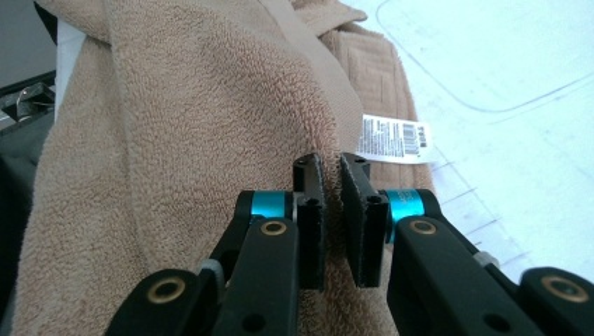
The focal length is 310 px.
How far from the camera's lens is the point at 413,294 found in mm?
63

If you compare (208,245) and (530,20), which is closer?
(208,245)

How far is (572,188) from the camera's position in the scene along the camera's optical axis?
16.2 centimetres

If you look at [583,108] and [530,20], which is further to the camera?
[530,20]

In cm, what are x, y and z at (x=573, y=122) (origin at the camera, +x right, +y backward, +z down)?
(16.7, -18.2, -2.7)

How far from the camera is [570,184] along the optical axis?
6.44 inches

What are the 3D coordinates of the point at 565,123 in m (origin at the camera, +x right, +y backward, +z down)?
(0.162, -0.182, -0.026)

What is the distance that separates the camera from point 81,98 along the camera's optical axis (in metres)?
0.20

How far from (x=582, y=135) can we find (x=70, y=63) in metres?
0.40

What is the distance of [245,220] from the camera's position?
80mm

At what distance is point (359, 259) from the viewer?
0.273 ft

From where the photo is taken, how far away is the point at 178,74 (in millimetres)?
162

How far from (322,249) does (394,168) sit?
10.7cm

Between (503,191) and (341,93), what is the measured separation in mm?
104

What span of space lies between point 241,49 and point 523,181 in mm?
167

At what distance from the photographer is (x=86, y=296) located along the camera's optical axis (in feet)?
0.36

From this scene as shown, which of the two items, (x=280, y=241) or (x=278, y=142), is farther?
(x=278, y=142)

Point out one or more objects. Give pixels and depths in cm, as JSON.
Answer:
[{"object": "white barcode tag", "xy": [392, 139], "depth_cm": 18.3}]
